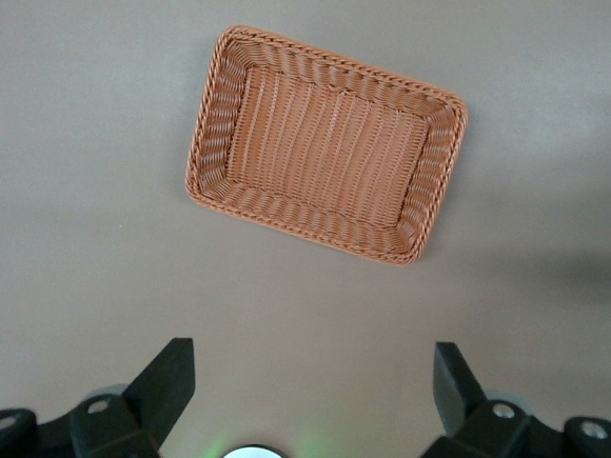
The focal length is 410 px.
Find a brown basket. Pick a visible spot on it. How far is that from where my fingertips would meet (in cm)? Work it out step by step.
Where the fingertips would meet: pixel (314, 364), depth ≈ 16.4 cm
Brown basket: pixel (216, 121), depth ≈ 56.5 cm
Forward = object depth - fingertip depth = 56.5 - 16.4 = 40.1 cm
Right of the fingertips ≈ -16.2 cm
Down from the fingertips ≈ -18.5 cm
Distance = √(forward² + right² + down²) = √(40.1² + (-16.2)² + (-18.5)²) = 47.0 cm
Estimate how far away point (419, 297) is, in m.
0.653
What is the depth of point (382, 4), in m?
0.571
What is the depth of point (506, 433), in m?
0.096
